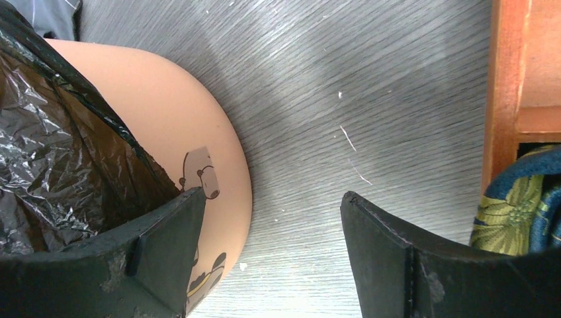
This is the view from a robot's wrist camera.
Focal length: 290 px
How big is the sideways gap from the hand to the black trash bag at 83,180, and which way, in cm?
That's 6.1 centimeters to the left.
